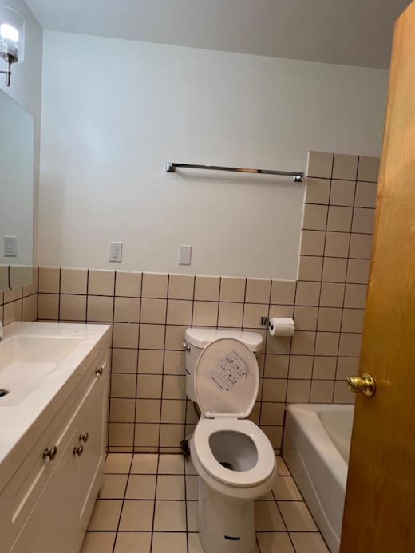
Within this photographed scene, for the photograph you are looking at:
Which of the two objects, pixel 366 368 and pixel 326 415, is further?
pixel 326 415

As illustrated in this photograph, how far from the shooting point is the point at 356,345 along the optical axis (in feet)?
6.09

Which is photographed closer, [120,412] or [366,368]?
[366,368]

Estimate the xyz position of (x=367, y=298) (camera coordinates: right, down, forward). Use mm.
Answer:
(479, 63, 892)

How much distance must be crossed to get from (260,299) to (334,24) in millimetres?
1423

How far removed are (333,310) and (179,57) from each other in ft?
5.61

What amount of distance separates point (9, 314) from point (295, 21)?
77.2 inches

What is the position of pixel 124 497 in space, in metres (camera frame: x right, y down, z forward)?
(-0.43, 1.14, 1.48)

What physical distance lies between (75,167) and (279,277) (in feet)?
4.38

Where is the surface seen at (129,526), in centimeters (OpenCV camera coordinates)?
(-37, 116, 134)

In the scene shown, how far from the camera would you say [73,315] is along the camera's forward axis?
1.62 metres

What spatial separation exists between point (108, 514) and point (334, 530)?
105cm

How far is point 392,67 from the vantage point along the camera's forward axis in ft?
2.66

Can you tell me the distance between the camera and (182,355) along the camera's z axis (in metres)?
1.72

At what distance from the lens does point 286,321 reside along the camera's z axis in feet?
5.54

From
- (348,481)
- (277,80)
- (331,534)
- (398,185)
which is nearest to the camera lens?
(398,185)

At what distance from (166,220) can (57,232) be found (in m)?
0.62

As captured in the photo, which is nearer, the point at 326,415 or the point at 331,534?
the point at 331,534

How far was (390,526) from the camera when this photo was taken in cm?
74

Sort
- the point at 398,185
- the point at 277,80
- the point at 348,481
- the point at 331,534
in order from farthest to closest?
the point at 277,80, the point at 331,534, the point at 348,481, the point at 398,185

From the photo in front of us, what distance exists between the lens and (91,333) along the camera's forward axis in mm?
1336

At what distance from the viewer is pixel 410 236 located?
0.71 metres

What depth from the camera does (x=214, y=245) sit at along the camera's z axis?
1.68 meters
